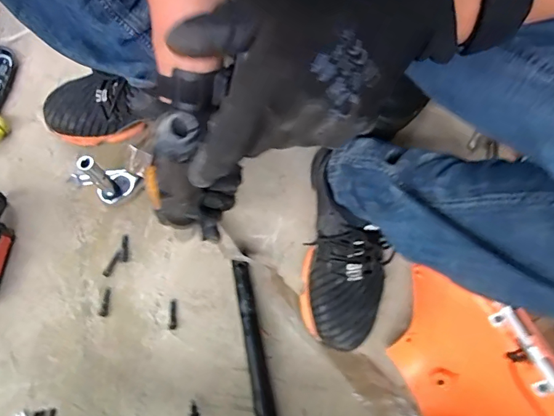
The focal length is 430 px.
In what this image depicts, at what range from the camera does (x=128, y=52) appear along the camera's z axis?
463 millimetres

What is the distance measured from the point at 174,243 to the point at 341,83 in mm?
423

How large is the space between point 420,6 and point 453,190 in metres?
0.215

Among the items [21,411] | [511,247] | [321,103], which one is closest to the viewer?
[321,103]

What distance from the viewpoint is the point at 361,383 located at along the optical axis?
1.825 ft

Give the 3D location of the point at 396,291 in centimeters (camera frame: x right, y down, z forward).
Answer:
(15.7, 11.2, 59.6)

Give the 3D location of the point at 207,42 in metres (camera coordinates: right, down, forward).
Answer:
(-0.040, -0.092, 0.232)

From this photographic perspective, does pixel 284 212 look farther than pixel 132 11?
Yes

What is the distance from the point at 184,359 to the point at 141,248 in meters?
0.158

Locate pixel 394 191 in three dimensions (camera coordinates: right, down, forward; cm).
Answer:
(10.8, -1.6, 41.5)

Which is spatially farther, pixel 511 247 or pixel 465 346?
pixel 465 346

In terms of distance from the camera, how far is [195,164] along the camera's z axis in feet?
0.781

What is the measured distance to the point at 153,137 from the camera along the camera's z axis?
60.0 cm

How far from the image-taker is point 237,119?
0.702 feet

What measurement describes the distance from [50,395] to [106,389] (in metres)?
0.071

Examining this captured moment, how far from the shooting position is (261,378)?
52.8 centimetres

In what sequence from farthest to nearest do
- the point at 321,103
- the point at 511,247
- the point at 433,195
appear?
1. the point at 433,195
2. the point at 511,247
3. the point at 321,103

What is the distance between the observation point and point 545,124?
284mm

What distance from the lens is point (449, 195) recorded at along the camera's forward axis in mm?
386

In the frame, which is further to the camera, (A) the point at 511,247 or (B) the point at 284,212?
(B) the point at 284,212

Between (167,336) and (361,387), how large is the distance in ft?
0.836

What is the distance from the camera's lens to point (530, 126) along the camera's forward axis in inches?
11.58

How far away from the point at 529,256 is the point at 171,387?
42.9 centimetres
